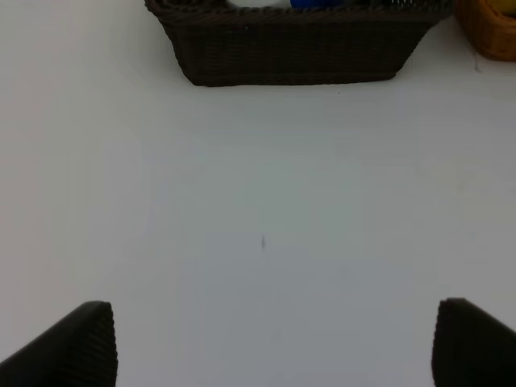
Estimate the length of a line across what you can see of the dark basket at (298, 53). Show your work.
Real size ~ 25.1 cm
Opposite edges: (172, 43), (418, 43)
Size in the image = 418 - 172 = 246 px
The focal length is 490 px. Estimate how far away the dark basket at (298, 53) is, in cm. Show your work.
Distance = focal length * real size / size in the image = 490 * 25.1 / 246 = 50.0 cm
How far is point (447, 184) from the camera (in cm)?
47.9
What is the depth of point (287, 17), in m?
0.453
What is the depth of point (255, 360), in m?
0.367
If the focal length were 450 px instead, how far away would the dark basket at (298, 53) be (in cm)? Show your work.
Distance = focal length * real size / size in the image = 450 * 25.1 / 246 = 45.9 cm
